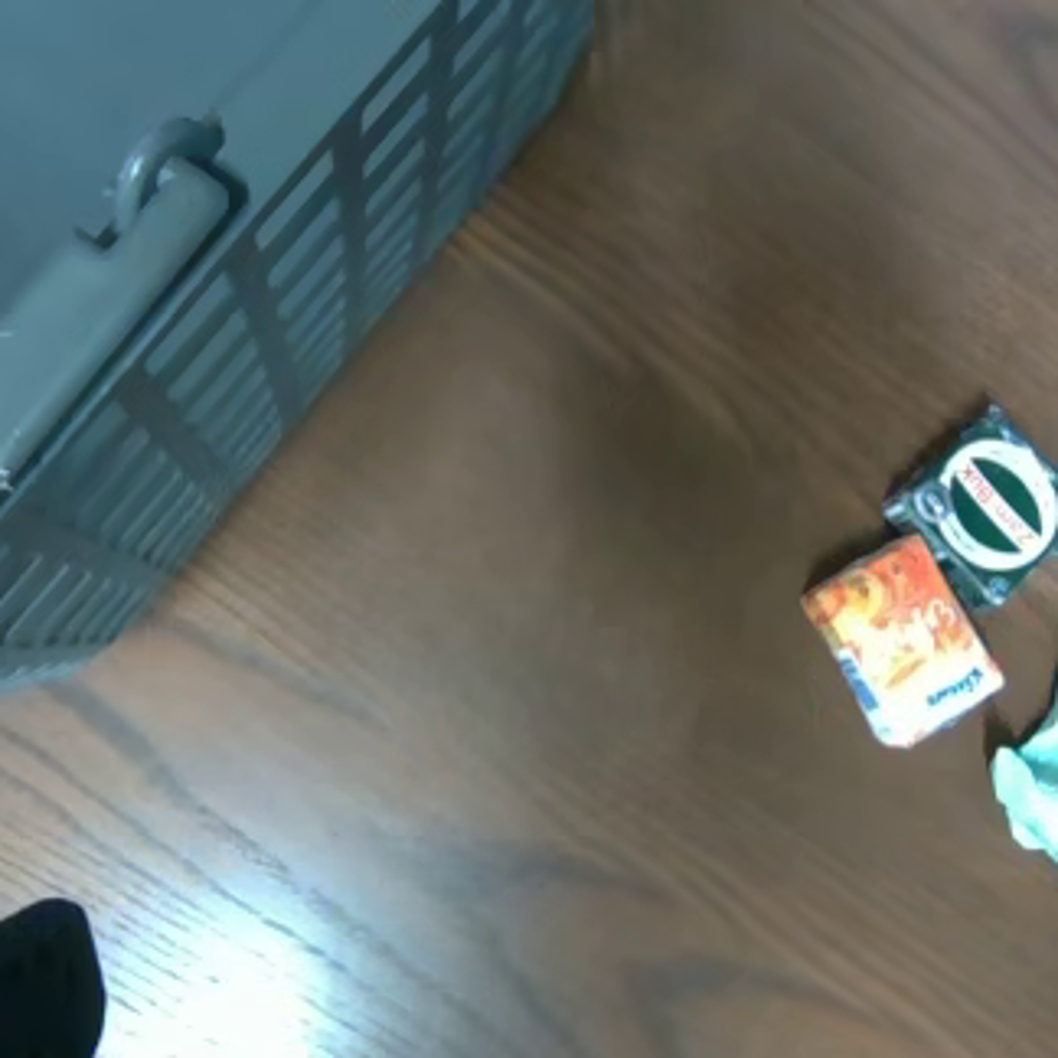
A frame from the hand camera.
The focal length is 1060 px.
To grasp the package at (889, 615), the gripper must open about 2.1 inches.
In camera coordinates, the package at (889, 615) has a depth of 16.9 inches.
